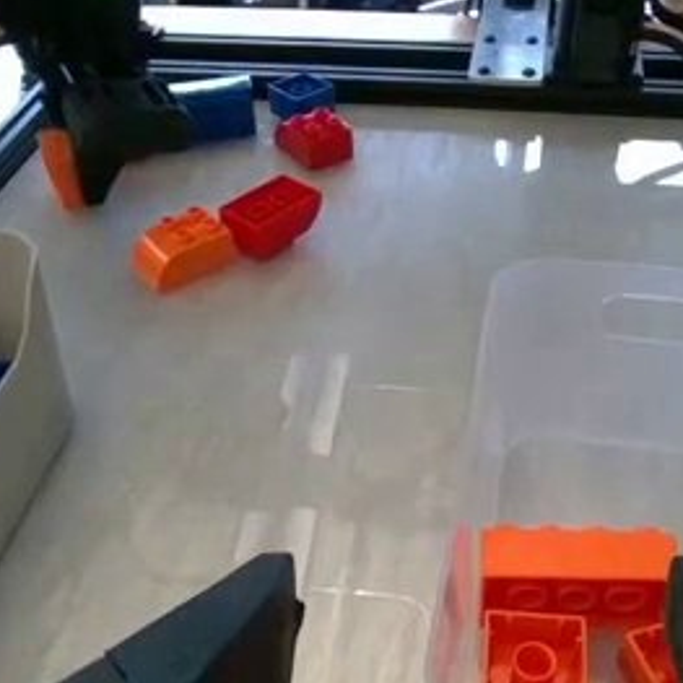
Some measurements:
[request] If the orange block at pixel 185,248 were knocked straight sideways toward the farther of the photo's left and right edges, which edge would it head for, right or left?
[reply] right
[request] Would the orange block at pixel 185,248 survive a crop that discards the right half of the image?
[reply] yes
